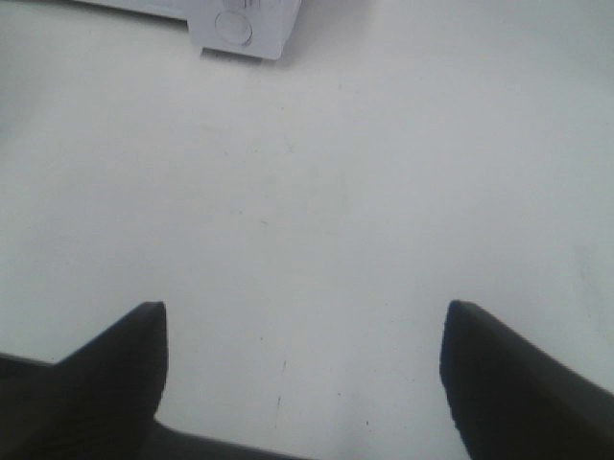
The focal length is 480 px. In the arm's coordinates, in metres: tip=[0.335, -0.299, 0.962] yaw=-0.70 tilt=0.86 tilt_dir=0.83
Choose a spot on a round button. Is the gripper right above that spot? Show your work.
Round button: at (233, 26)
Going straight down, the gripper lands at: (283, 423)
Offset right in the picture ≈ -0.053 m
Offset up in the picture ≈ 0.345 m
Picture right, in the arm's axes = (cos(yaw), sin(yaw)) = (cos(-0.70), sin(-0.70)) = (0.765, -0.644)
Picture up, in the arm's axes = (-sin(yaw), cos(yaw)) = (0.644, 0.765)
Move = offset right · picture right + offset up · picture up = -0.053 · (0.765, -0.644) + 0.345 · (0.644, 0.765) = (0.182, 0.298) m
Goal = tip + move = (0.335, -0.299) + (0.182, 0.298) = (0.517, -0.001) m
Distance to move = √(0.182² + 0.298²) = 0.349 m
Lined up (within 0.02 m)? 0.349 ≥ 0.02, so no
